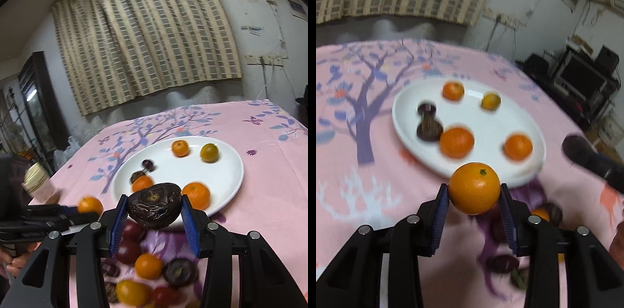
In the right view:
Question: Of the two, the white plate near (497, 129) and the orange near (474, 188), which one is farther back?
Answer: the white plate

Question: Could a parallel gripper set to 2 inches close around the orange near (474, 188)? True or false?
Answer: true

